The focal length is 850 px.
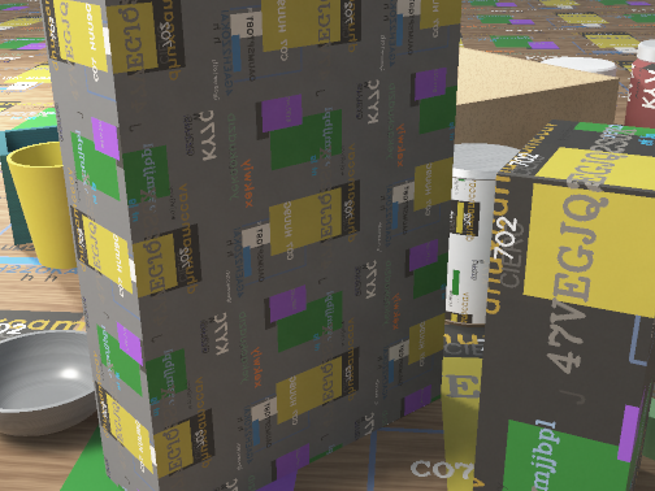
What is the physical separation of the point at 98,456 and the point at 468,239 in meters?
0.264

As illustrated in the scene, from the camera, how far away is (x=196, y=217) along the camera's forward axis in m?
0.345

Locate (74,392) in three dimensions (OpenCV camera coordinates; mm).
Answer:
(-149, 87, 492)

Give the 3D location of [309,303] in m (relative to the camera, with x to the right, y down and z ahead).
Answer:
(-0.008, 0.028, 0.401)

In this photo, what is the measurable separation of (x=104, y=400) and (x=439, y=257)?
0.188m

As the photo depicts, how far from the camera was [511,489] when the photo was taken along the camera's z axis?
1.185 feet

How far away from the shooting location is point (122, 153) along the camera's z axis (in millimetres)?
315

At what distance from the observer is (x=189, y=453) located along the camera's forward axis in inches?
14.90

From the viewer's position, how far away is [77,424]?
469 mm

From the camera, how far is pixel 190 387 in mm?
368

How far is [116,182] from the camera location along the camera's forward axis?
326mm

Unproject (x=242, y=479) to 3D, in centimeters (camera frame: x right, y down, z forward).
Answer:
(-4.1, 11.4, 40.5)

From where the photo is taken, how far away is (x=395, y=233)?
425 millimetres

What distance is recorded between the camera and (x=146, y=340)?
1.135ft

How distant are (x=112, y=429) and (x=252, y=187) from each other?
0.140m
